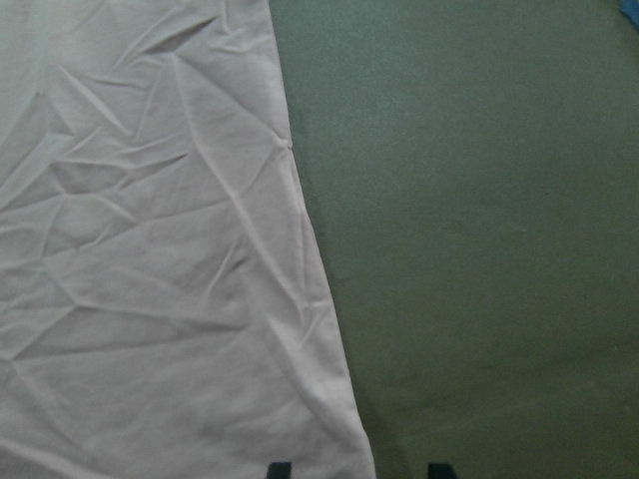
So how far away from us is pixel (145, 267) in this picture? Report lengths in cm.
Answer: about 18.9 centimetres
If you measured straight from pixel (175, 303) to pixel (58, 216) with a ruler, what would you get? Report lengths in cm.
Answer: about 6.7 centimetres
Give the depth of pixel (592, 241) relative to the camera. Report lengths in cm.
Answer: about 18.0 centimetres
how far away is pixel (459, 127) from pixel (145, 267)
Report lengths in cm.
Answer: about 14.5 centimetres
